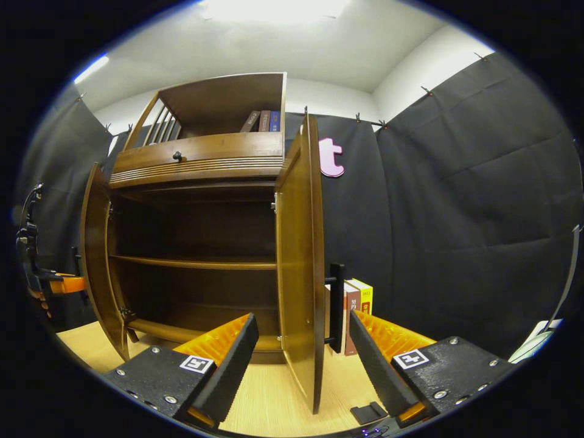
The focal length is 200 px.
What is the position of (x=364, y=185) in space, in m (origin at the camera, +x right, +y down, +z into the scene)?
(0.428, -0.227, 1.090)

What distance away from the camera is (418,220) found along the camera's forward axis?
88.7cm

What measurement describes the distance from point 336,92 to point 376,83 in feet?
2.110

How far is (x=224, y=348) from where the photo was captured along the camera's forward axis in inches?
3.42

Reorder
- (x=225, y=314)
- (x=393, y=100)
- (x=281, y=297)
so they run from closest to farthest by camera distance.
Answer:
(x=281, y=297) < (x=225, y=314) < (x=393, y=100)

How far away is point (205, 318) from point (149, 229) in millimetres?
483

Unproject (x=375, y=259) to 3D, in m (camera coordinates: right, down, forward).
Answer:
(0.469, 0.259, 1.007)

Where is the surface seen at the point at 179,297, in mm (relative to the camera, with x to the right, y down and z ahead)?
(-563, 431, 771)

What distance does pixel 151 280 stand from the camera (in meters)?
0.653

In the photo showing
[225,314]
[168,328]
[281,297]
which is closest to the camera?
[281,297]

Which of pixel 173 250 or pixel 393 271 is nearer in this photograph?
pixel 173 250

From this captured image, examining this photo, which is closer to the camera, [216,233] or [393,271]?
[216,233]

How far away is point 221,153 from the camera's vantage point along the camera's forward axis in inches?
18.47

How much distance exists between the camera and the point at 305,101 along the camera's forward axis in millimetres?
1837

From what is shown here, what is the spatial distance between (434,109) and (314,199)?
114.9cm

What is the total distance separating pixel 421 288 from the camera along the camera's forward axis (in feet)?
2.581

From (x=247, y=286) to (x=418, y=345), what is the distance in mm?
845

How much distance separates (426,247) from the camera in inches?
31.76

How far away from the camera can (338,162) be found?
1.110 metres

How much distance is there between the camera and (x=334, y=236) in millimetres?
1023

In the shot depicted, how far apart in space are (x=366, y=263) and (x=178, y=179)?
0.992 meters

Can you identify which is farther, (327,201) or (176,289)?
(327,201)

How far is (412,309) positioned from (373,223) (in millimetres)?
609
